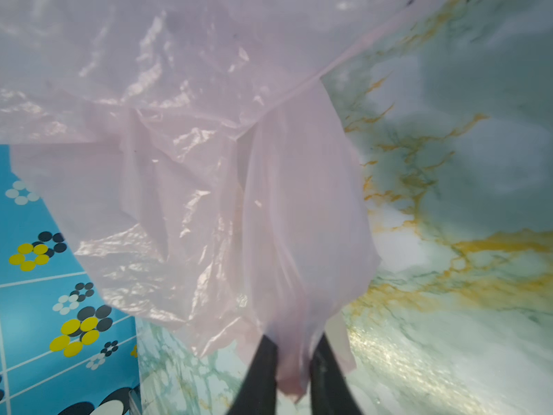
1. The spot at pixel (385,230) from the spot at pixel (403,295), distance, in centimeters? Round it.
3 cm
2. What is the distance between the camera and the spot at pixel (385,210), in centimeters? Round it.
13 cm
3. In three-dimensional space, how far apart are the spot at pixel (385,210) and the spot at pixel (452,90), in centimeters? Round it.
6 cm
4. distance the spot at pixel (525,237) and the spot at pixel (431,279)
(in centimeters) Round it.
4 cm
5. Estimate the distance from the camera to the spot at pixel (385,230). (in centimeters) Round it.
13 cm
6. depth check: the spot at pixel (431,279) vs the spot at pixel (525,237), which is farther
The spot at pixel (431,279)
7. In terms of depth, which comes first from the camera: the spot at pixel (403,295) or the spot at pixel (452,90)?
The spot at pixel (452,90)
